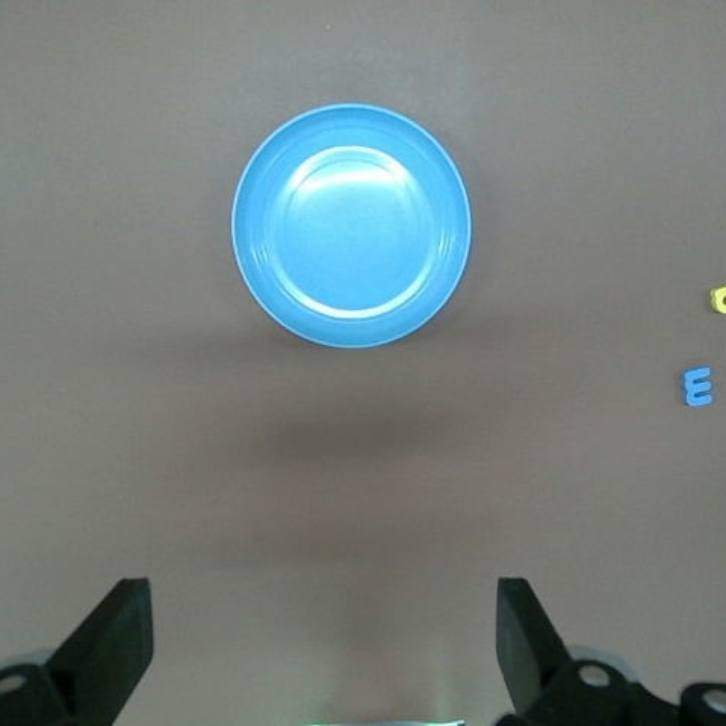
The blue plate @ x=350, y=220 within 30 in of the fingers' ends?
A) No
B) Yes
B) Yes
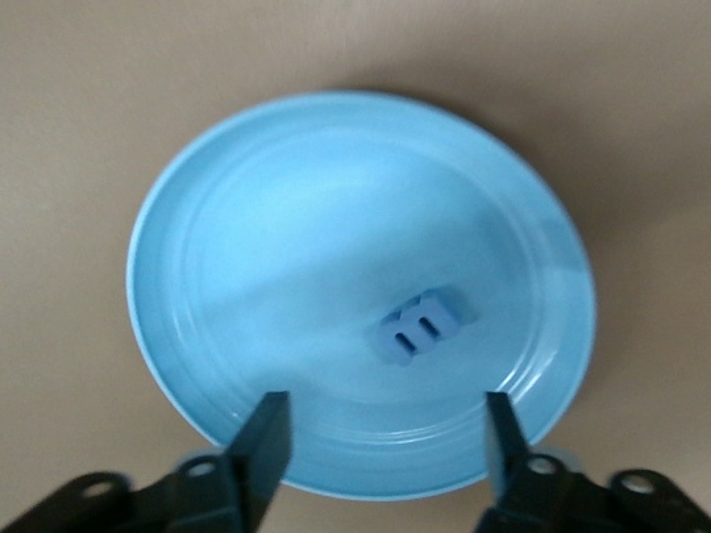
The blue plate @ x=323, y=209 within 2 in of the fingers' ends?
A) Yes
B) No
B) No
